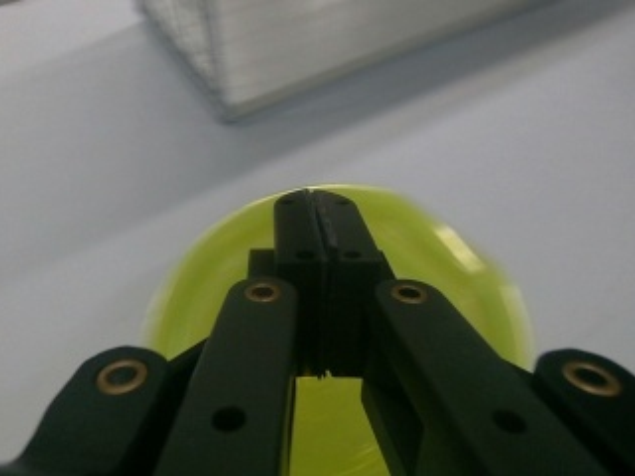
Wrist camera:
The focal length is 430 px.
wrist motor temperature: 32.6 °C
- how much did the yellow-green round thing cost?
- can't tell from a photo
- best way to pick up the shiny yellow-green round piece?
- Grip it gently by the rim and keep it level as you lift.
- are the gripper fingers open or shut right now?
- shut, tips together
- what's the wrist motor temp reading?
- The wrist motor reads 32.6 °C.
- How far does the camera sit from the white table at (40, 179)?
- approx. 9.1 inches
